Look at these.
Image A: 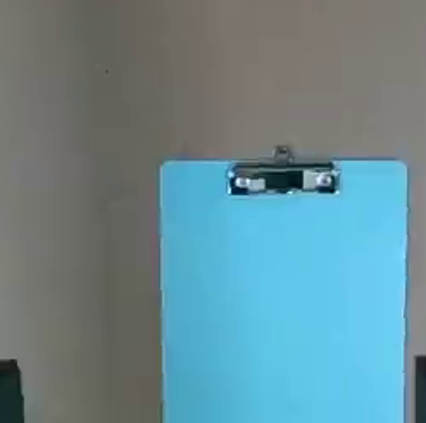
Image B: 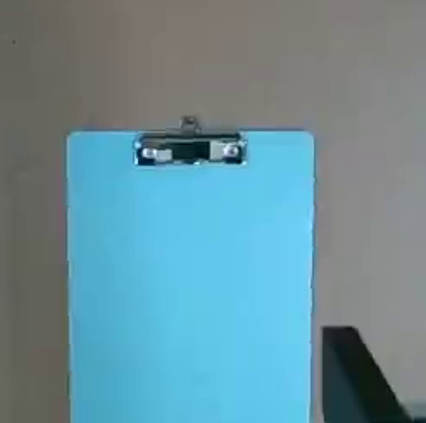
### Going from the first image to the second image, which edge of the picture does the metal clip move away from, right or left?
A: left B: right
B

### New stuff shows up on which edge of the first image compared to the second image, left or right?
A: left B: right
A

